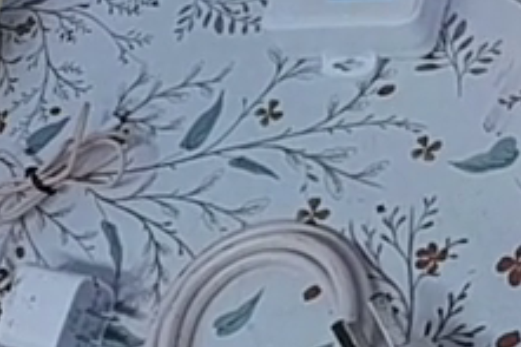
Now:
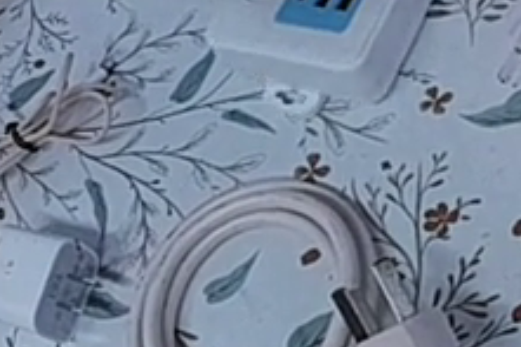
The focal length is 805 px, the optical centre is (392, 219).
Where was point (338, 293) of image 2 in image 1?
[337, 326]
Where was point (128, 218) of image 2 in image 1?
[142, 257]
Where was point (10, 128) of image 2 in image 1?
[29, 172]
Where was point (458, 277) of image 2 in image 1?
[447, 310]
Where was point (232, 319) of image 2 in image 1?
out of view
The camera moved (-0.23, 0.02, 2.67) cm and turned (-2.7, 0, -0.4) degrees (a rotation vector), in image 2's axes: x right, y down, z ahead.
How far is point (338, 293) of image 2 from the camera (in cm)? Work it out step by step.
Match in image 1: (337, 326)
Lens distortion: small
Without the rotation = (337, 326) rotated by (2.7, 0, 0.4) degrees = (337, 287)
Parallax in y = 287 - 293 = -6 px, too small to triangulate
Depth by eye: about 24.4 cm
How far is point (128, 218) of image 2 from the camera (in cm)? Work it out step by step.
Match in image 1: (142, 257)
Lens distortion: too large to triangulate
Depth by eye: about 33.1 cm
